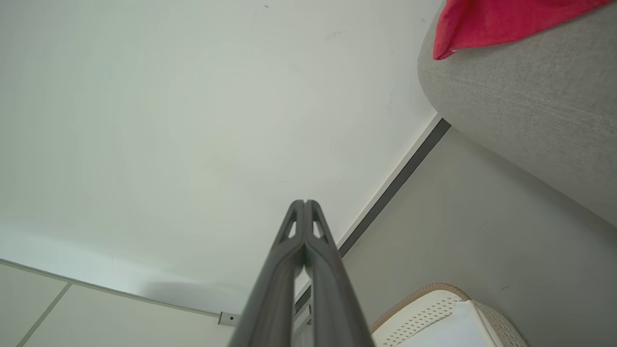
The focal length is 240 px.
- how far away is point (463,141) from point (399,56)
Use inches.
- That's roughly 11.3in.
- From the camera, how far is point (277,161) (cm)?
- 72.7cm or so.
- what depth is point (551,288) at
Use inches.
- That's 14.4in.
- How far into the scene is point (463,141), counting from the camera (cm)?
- Around 63.3cm.
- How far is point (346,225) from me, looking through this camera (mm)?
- Point (346,225) sits about 891mm away.
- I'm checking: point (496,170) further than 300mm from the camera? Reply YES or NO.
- YES
